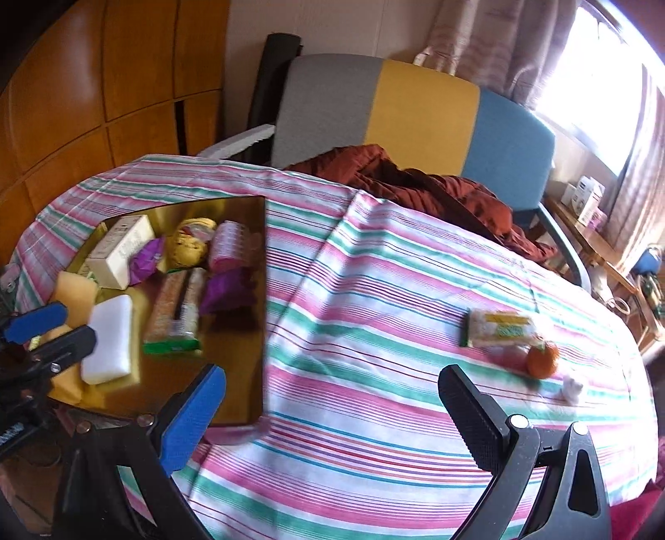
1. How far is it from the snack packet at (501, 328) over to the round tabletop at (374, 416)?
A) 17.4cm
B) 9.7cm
A
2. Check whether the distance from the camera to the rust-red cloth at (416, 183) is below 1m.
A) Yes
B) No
A
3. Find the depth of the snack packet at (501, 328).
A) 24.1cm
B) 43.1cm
A
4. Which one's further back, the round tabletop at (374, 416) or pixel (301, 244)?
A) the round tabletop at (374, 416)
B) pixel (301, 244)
B
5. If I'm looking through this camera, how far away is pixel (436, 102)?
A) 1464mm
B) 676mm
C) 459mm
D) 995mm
B
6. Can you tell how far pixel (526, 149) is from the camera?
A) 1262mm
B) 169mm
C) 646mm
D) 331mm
C
